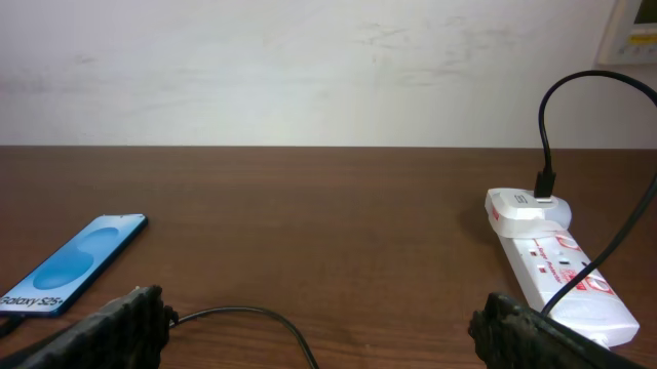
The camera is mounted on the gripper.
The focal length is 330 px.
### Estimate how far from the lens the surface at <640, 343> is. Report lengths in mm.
Maybe 259 mm.

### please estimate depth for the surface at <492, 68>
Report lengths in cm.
Close to 53 cm.

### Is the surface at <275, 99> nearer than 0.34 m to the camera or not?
No.

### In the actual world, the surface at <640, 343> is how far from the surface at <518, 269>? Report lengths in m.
The distance is about 0.09 m.

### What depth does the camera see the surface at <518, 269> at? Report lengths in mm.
Its depth is about 314 mm.

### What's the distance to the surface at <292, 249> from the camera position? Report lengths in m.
0.38 m.

